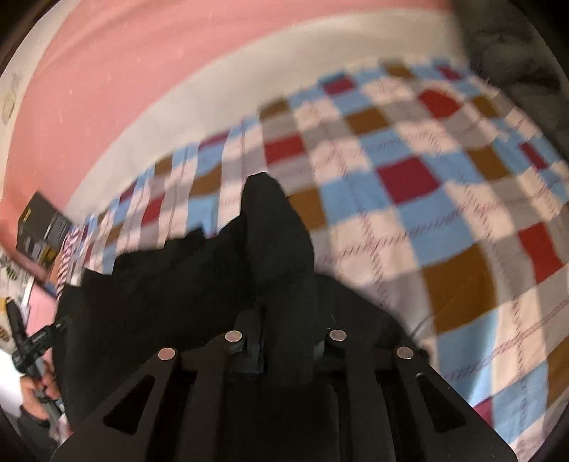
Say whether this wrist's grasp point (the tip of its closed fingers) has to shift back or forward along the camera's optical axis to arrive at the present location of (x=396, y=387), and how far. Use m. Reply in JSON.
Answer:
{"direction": "back", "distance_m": 0.073}

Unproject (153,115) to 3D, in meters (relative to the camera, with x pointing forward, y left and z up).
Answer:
(0.404, 0.315, 0.301)

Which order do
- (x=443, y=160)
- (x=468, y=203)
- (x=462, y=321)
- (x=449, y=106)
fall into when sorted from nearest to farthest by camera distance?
(x=462, y=321)
(x=468, y=203)
(x=443, y=160)
(x=449, y=106)

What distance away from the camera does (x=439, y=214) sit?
188 millimetres

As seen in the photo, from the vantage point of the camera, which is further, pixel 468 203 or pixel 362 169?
pixel 362 169

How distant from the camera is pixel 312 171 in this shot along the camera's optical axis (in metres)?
0.297

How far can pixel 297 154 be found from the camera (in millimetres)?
327

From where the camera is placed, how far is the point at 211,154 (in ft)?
1.353

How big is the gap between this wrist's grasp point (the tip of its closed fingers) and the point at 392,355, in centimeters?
7.3

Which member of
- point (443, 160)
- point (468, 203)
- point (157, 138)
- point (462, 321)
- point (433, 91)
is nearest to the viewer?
point (462, 321)

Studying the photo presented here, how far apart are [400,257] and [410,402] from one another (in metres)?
0.170

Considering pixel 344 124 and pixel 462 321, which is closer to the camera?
pixel 462 321

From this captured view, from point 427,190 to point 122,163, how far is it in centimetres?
71.4

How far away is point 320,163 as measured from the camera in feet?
0.981

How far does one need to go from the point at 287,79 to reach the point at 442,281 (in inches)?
18.50

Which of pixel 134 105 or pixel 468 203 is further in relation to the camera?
pixel 134 105

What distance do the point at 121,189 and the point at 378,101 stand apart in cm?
72.1

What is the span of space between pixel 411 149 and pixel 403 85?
194 millimetres

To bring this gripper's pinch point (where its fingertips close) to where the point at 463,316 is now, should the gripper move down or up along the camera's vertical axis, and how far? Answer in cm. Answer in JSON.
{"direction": "down", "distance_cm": 2.9}

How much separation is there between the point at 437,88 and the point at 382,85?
0.118 m

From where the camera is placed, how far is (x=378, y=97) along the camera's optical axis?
0.313 meters

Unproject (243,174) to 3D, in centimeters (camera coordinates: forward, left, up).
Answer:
(34.6, 6.5, 10.6)

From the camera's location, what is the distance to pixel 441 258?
0.554 ft

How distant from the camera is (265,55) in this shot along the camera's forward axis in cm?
33.7

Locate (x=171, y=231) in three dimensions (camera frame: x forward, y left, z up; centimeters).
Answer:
(34.7, 19.4, 1.4)

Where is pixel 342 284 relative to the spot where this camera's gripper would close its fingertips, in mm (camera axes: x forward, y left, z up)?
(54, -50, -3)

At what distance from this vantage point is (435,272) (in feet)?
0.548
